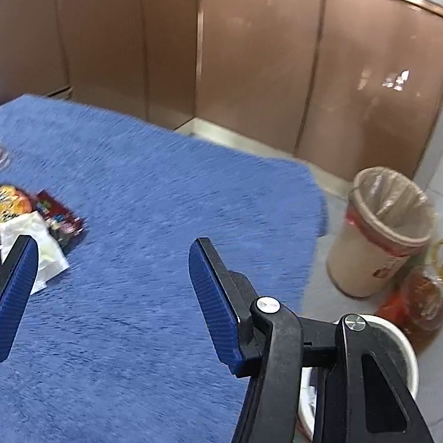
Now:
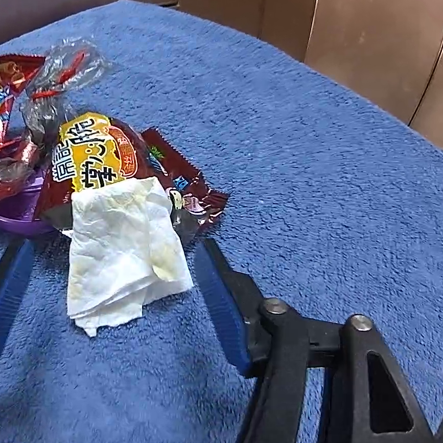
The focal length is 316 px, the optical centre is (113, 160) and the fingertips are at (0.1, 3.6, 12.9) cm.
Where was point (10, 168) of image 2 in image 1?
out of view
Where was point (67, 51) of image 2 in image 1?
out of view
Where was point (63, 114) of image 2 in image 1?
out of view
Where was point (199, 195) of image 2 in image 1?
[70, 222]
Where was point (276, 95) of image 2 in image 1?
[128, 153]
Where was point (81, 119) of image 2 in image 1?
[0, 190]
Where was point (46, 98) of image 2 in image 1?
out of view
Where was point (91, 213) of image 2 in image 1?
[7, 232]
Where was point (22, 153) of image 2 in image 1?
out of view
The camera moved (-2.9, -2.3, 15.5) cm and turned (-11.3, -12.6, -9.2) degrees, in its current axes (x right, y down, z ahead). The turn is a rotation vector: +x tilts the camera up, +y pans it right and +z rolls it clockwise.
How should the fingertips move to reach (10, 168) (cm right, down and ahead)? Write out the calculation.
Same point in image 1: out of view, so can't triangulate
Depth by eye ≈ 17.6 cm
Right of the camera ≈ -6.0 cm
Down from the camera ≈ 0.5 cm
Offset = (right, down, depth) - fingertips = (-6.0, 0.5, 17.6) - (0.1, 3.6, 12.9) = (-6.1, -3.1, 4.7) cm
Would closing now pinch that exact spot? no
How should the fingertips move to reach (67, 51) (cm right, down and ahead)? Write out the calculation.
Same point in image 1: out of view, so can't triangulate
Depth by eye ≈ 22.8 cm
Right of the camera ≈ -3.5 cm
Down from the camera ≈ -8.3 cm
Offset = (right, down, depth) - fingertips = (-3.5, -8.3, 22.8) - (0.1, 3.6, 12.9) = (-3.6, -11.9, 9.9) cm
Would closing now pinch that exact spot? no
